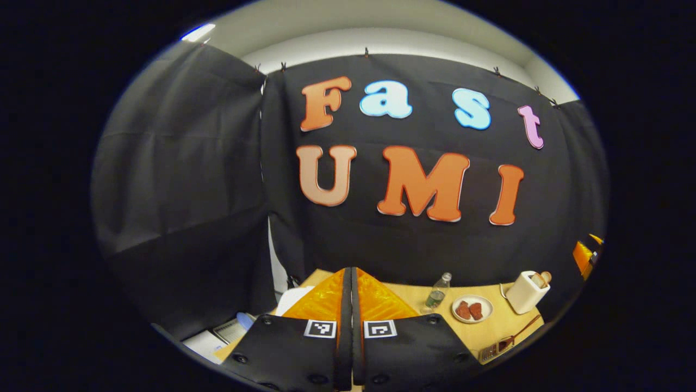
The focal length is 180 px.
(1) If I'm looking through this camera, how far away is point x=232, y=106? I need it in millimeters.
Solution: 655 mm
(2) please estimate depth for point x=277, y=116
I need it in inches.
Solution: 35.0 in
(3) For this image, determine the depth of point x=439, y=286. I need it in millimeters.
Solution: 451 mm
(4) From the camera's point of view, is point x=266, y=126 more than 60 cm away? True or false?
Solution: True
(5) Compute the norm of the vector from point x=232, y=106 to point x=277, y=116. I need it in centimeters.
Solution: 29.8 cm
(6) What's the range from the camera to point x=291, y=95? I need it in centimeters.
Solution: 85.0 cm
